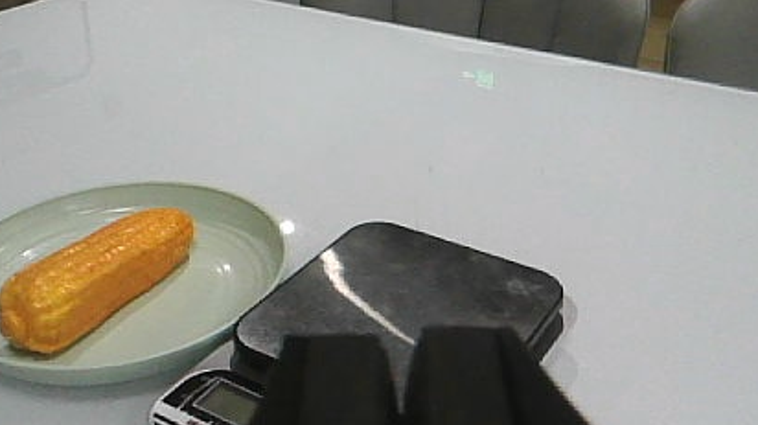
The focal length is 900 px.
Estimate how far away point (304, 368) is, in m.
0.102
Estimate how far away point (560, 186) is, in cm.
67.7
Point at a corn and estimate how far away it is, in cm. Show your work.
Pixel: (67, 293)
Edges: (3, 335), (186, 214)
Size in the image = √((186 - 3)² + (335 - 214)²) = 219 px
Real size ≈ 12.9 cm
Distance = focal length · real size / size in the image = 900 · 12.9 / 219 = 53.0 cm
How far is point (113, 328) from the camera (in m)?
0.509
